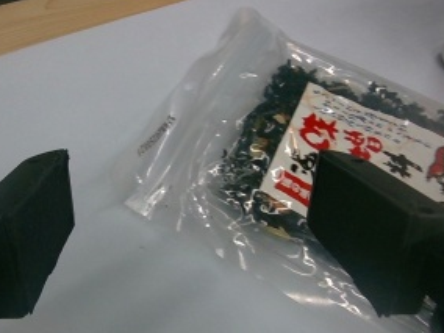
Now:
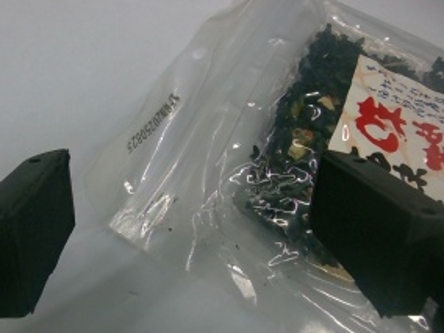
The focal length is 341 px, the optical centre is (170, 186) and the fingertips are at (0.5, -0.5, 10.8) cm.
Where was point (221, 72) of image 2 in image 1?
[204, 99]
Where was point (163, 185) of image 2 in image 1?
[162, 177]
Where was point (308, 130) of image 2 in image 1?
[264, 138]
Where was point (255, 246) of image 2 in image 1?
[223, 216]
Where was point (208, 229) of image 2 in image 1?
[191, 204]
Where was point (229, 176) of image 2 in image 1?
[206, 169]
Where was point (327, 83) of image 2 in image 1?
[281, 104]
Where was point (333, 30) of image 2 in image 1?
[292, 64]
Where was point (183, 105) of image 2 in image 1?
[177, 123]
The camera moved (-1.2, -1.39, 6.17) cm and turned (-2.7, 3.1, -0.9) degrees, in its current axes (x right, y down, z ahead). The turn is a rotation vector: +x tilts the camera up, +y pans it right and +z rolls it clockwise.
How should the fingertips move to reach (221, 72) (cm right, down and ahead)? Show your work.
Match in image 1: (204, 99)
Lens distortion: small
With the camera's turn undone = (204, 99) rotated by (2.7, -3.1, 0.9) degrees = (187, 82)
Disparity in x = 187 − 221 = -34 px
Pixels from centre = 187 − 170 = 17 px
Depth = (focal length × move right − pixels from centre × move ahead) / disparity = (341 × (-1.2) − 17 × 6.17) / (-34) = (-409.2 − 104.89) / (-34) = -514.09 / (-34) = 15.1 cm
Right of the camera = (x − centre x) × depth / focal length = (221 − 170) × 15.1 / 341 = 2.3 cm
Down from the camera = (y − centre y) × depth / focal length = (72 − 186) × 15.1 / 341 = -5.0 cm
From the fingertips = (right, down, depth) − fingertips = (2.3, -5.0, 15.1) − (0.5, -0.5, 10.8) = (1.8, -4.5, 4.3) cm
Between the fingers? no
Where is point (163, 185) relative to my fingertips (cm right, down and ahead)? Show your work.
Match in image 1: (162, 177)
Lens distortion: small
With the camera's turn undone = (162, 177) rotated by (2.7, -3.1, 0.9) degrees = (144, 161)
Disparity in y = 161 − 185 = -24 px
Pixels from centre = 161 − 186 = -25 px
Depth = (focal length × move down − pixels from centre × move ahead) / disparity = (341 × (-1.39) − (-25) × 6.17) / (-24) = (-473.99 − (-154.25)) / (-24) = -319.74 / (-24) = 13.3 cm
Right of the camera = (x − centre x) × depth / focal length = (163 − 170) × 13.3 / 341 = -0.3 cm
Down from the camera = (y − centre y) × depth / focal length = (185 − 186) × 13.3 / 341 = 0.0 cm
From the fingertips = (right, down, depth) − fingertips = (-0.3, 0.0, 13.3) − (0.5, -0.5, 10.8) = (-0.8, 0.5, 2.5) cm
Between the fingers? no
